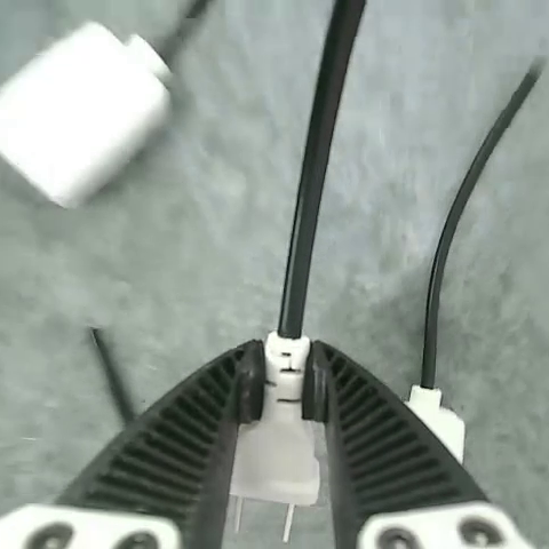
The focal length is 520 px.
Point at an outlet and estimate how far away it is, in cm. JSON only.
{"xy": [71, 109], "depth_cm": 17.1}
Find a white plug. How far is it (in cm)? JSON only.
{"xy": [277, 459], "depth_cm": 12.6}
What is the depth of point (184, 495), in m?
0.083
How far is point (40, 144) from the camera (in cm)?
17.0
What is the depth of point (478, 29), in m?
0.211
